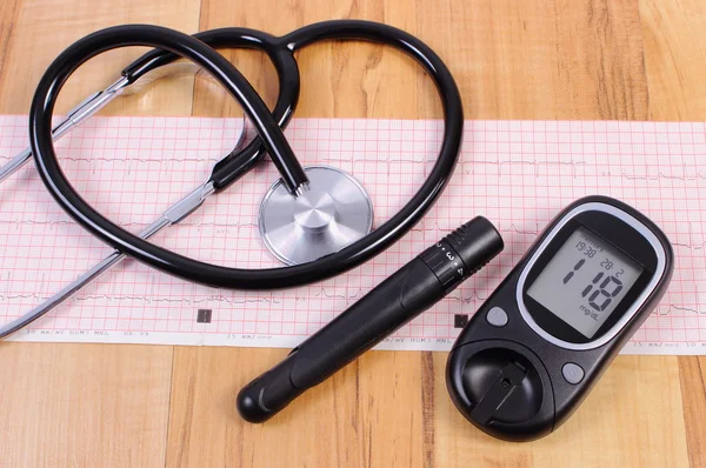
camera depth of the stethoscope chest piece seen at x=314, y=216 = 15.7 inches.
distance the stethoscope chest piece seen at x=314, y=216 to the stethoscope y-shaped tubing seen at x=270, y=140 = 1.5 inches.
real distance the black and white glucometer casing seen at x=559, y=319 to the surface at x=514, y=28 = 5.4 inches.
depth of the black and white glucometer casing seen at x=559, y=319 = 14.6 inches.
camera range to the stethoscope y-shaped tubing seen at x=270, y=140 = 14.9 inches.
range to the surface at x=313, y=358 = 14.5 inches.
